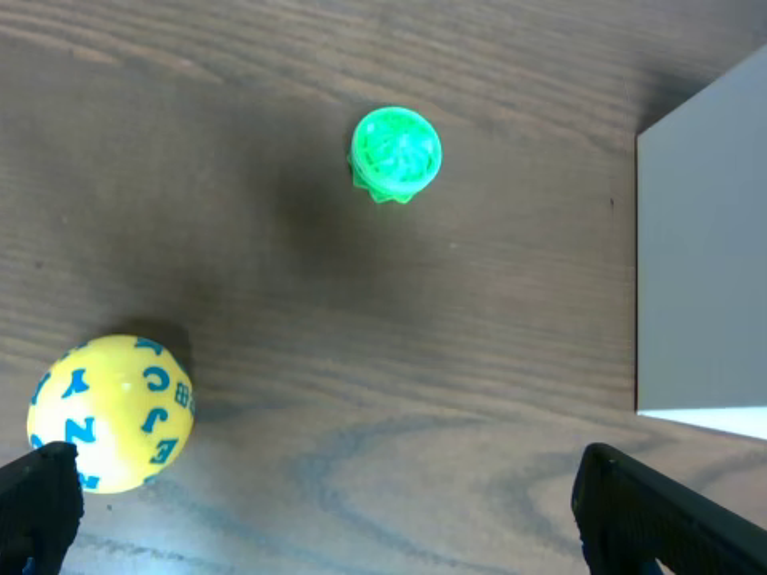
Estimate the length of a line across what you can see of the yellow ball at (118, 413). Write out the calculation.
Actual span ≈ 6.1 cm
Edges: (56, 362), (174, 459)
Span in pixels = √((174 - 56)² + (459 - 362)²) = 153 px
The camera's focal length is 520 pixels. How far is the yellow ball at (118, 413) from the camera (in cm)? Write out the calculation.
Distance from the camera = focal length × actual span / span in pixels = 520 × 6.1 / 153 = 20.7 cm
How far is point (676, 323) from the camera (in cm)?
28.0
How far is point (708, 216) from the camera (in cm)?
27.2
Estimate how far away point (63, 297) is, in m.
0.26
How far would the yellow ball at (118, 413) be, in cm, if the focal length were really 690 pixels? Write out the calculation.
Distance from the camera = focal length × actual span / span in pixels = 690 × 6.1 / 153 = 27.5 cm
